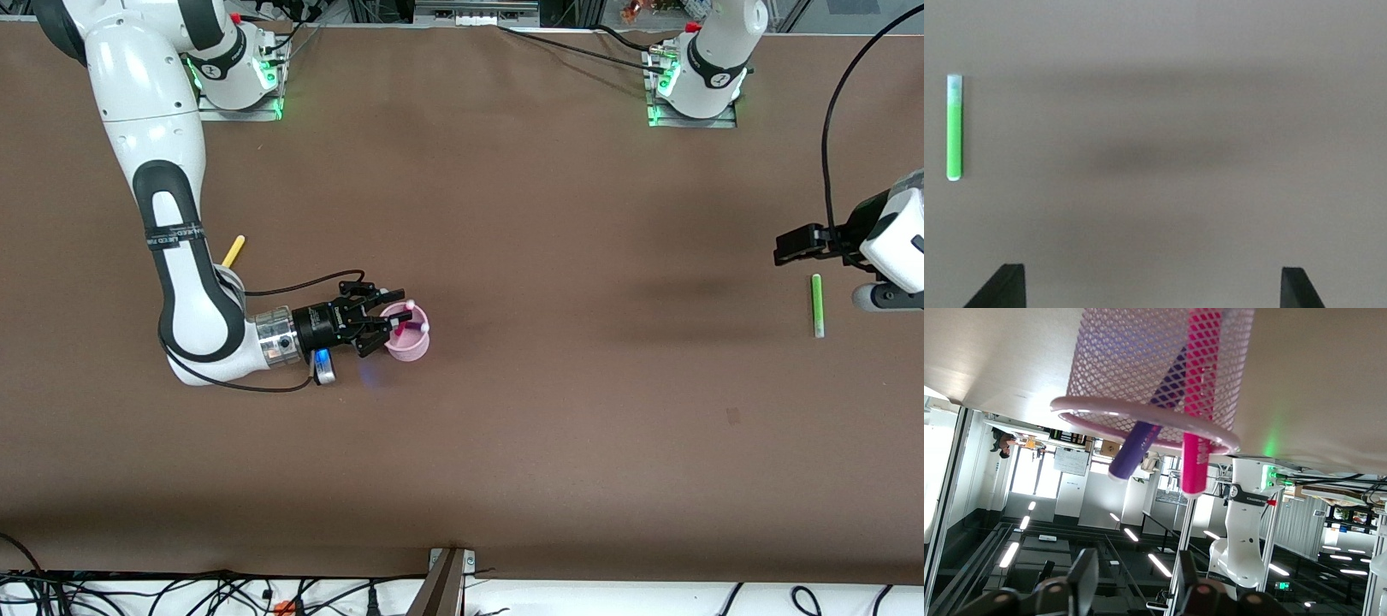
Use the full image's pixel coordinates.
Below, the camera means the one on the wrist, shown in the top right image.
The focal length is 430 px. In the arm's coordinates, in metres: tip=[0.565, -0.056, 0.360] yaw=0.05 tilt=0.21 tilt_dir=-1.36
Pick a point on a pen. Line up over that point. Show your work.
Pen: at (954, 133)
Where the gripper would land: (1161, 74)
Gap right in the image ≈ -0.253 m
Gap up in the image ≈ -0.064 m
Image right, in the arm's axes = (cos(yaw), sin(yaw)) = (cos(0.05), sin(0.05)) = (0.999, 0.050)
Image up, in the arm's axes = (-sin(yaw), cos(yaw)) = (-0.050, 0.999)
Move = gap right × image right + gap up × image up = -0.253 × (0.999, 0.050) + (-0.064) × (-0.050, 0.999) = (-0.250, -0.077) m
Goal = tip + move = (0.565, -0.056) + (-0.250, -0.077) = (0.315, -0.133) m
Length of the move = √((-0.250)² + (-0.077)²) = 0.262 m
Already lined up (within 0.02 m)? 0.262 ≥ 0.02, so no
